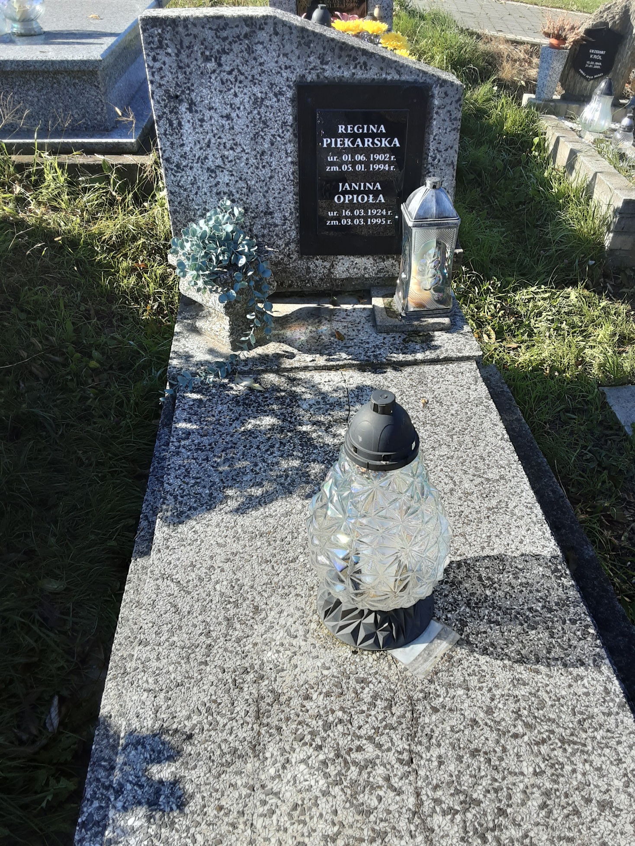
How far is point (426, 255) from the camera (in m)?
1.623
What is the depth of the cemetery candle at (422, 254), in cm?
168.8
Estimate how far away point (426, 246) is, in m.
1.623
